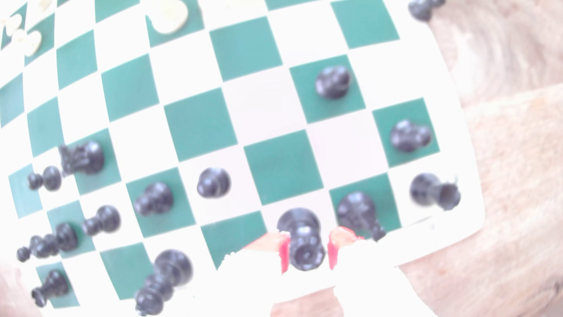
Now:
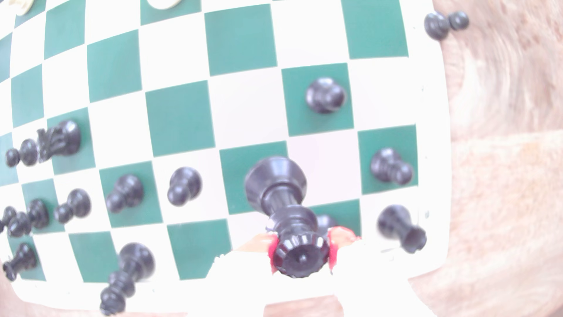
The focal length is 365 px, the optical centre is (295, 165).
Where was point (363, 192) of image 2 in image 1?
[390, 165]
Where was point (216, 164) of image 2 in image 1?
[242, 160]
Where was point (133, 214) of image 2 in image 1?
[164, 220]
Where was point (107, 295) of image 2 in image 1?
[143, 296]
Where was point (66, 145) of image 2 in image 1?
[90, 163]
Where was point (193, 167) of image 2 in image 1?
[219, 166]
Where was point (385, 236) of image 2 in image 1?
[420, 203]
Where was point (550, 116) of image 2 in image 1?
[547, 72]
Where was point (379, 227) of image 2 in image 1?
[412, 196]
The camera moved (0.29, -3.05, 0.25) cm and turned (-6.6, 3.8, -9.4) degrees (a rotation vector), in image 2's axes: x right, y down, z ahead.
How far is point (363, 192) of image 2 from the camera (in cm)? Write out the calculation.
Match in image 1: (390, 165)
Lens distortion: small
With the camera's turn undone = (390, 165) rotated by (6.6, -3.8, 9.4) degrees = (367, 137)
Parallax in y = 137 − 192 = -55 px
Pixels from centre = 137 − 165 = -28 px
Depth = (focal length × move down − pixels from centre × move ahead) / parallax = (365 × (-3.05) − (-28) × 0.25) / (-55) = (-1113.25 − (-7)) / (-55) = -1106.25 / (-55) = 20.1 cm
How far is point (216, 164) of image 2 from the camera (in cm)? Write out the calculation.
Match in image 1: (242, 160)
Lens distortion: small
With the camera's turn undone = (242, 160) rotated by (6.6, -3.8, 9.4) degrees = (222, 107)
Parallax in y = 107 − 164 = -57 px
Pixels from centre = 107 − 165 = -58 px
Depth = (focal length × move down − pixels from centre × move ahead) / parallax = (365 × (-3.05) − (-58) × 0.25) / (-57) = (-1113.25 − (-14.5)) / (-57) = -1098.75 / (-57) = 19.3 cm
